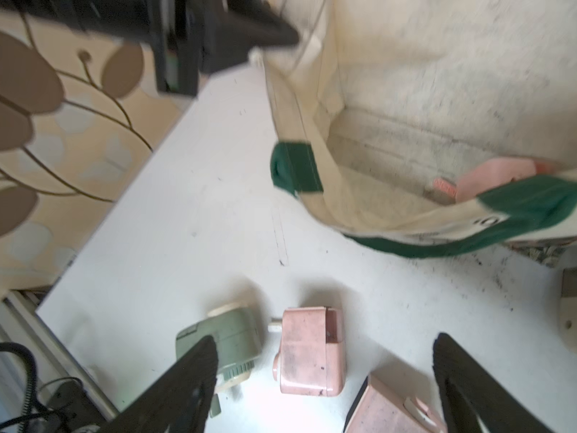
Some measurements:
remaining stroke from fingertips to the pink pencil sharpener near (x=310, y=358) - 9.7 centimeters
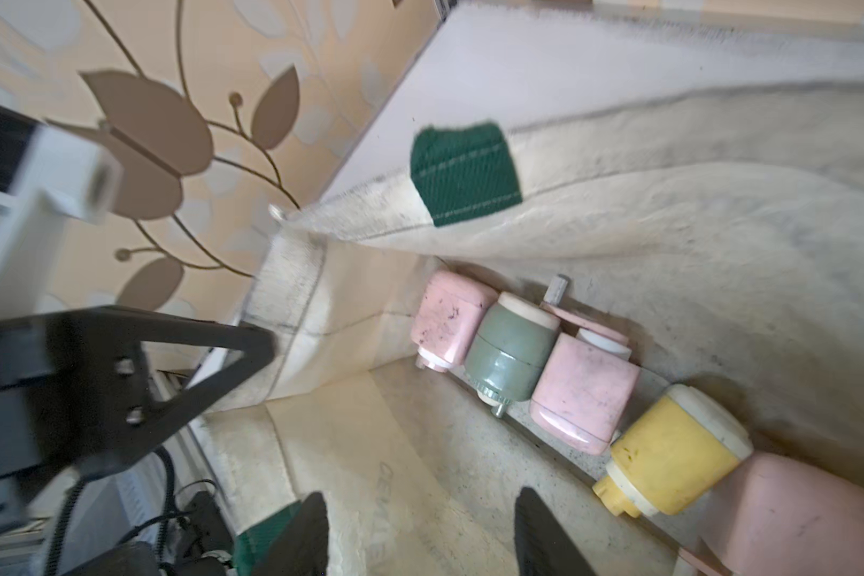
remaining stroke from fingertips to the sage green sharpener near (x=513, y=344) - 16.3 centimeters
